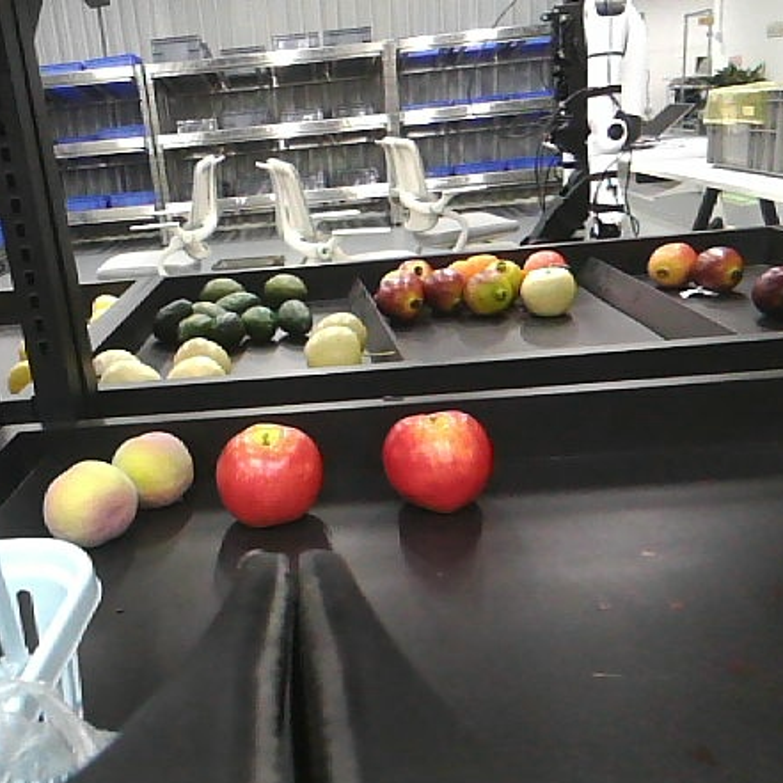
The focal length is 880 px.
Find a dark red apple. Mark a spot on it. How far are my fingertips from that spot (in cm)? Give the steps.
Where the fingertips would meet: at (289, 618), depth ≈ 12.0 cm
Dark red apple: at (782, 292), depth ≈ 122.9 cm
Ahead = object depth − fingertip depth = 122.9 − 12.0 = 110.9 cm
Right of the fingertips ≈ 68.3 cm
Down from the fingertips ≈ -17.9 cm
Total distance = √(ahead² + right² + down²) = √(110.9² + 68.3² + (-17.9)²) = 131.5 cm
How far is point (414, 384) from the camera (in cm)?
99.1
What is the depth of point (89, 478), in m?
0.776
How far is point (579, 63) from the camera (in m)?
2.275
